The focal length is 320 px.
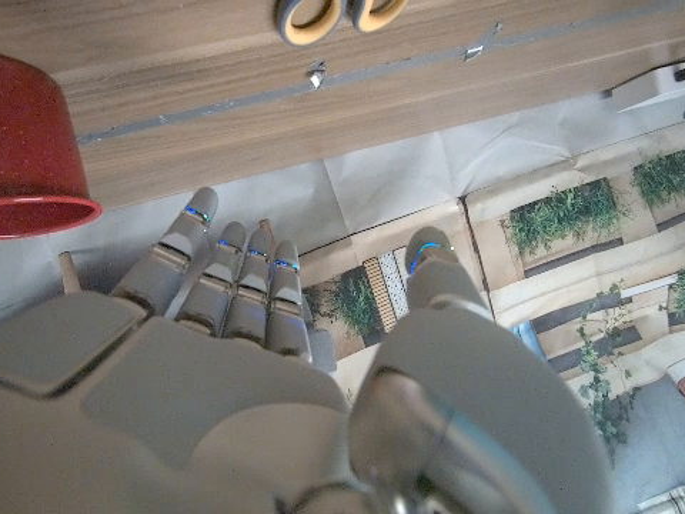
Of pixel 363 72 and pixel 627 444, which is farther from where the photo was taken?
pixel 627 444

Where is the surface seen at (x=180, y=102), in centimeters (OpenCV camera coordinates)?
(-14.7, -12.9, 27.2)

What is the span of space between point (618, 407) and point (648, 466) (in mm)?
106

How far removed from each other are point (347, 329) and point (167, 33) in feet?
1.478

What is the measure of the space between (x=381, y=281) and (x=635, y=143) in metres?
0.591

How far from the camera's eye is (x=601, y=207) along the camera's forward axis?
705 mm

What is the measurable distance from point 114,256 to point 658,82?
0.999 metres

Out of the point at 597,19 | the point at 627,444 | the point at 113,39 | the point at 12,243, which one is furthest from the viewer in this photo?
the point at 627,444

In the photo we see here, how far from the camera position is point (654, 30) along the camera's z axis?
46.2cm

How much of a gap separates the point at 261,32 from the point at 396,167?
16.52 inches

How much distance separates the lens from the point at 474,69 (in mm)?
401

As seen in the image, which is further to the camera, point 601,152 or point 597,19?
point 601,152

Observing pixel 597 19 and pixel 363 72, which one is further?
pixel 597 19

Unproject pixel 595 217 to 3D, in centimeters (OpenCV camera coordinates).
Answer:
(49.1, -6.9, 70.3)

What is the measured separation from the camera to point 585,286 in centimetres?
70.6

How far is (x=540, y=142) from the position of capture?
0.680 meters

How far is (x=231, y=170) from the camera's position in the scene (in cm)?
49.5

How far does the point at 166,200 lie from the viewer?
0.526 meters

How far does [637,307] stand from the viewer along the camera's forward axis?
0.723 m

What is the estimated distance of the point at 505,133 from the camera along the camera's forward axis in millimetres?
664

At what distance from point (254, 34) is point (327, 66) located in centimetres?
8.6

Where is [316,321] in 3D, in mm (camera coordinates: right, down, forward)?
(-48, 103, 537)

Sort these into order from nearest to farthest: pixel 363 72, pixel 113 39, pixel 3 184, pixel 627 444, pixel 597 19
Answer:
pixel 3 184 < pixel 113 39 < pixel 363 72 < pixel 597 19 < pixel 627 444
